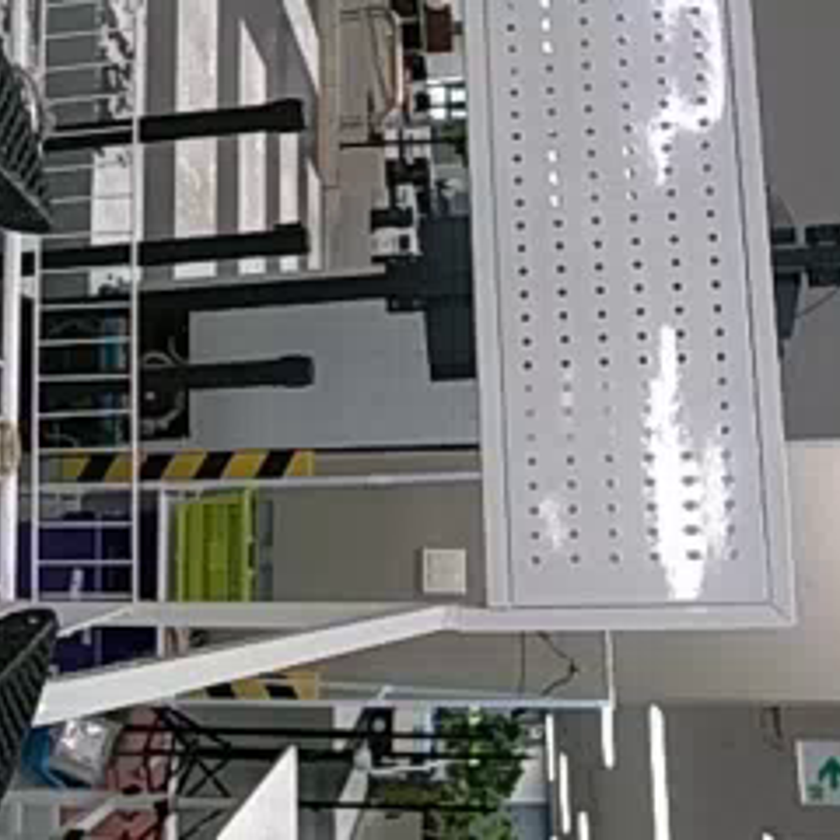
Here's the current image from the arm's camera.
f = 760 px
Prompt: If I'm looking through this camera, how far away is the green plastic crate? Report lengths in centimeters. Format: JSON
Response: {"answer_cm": 189.4}

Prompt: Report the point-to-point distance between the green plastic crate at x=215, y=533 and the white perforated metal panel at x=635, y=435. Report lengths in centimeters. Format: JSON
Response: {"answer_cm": 152.4}

